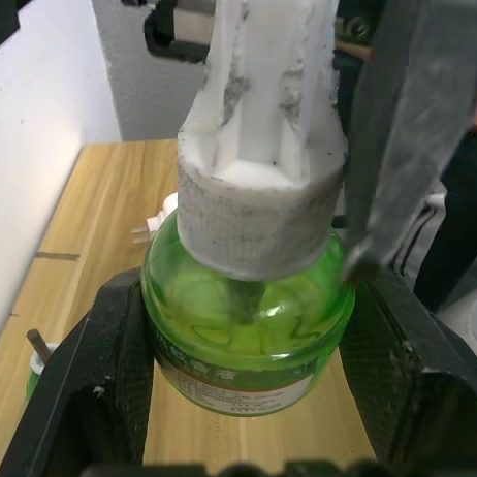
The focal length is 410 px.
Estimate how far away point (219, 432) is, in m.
0.282
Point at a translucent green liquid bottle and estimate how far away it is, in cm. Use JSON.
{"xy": [247, 335], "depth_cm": 6.8}
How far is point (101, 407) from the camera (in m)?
0.062
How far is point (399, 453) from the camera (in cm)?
6.7
